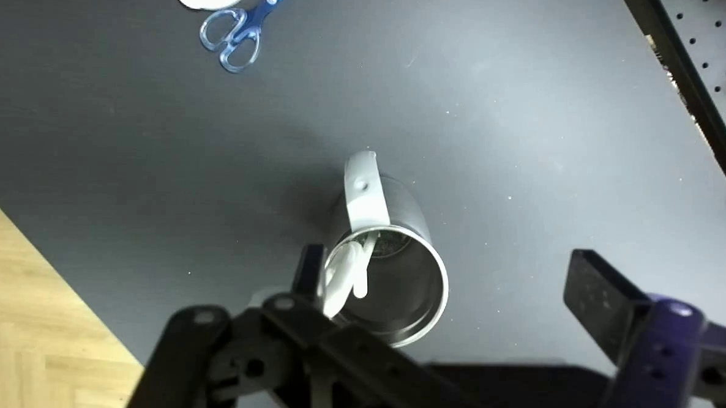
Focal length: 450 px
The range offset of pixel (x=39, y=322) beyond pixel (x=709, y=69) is 34.7 inches.
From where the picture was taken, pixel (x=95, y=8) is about 19.0 inches away.
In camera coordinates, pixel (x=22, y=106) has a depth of 19.8 inches.
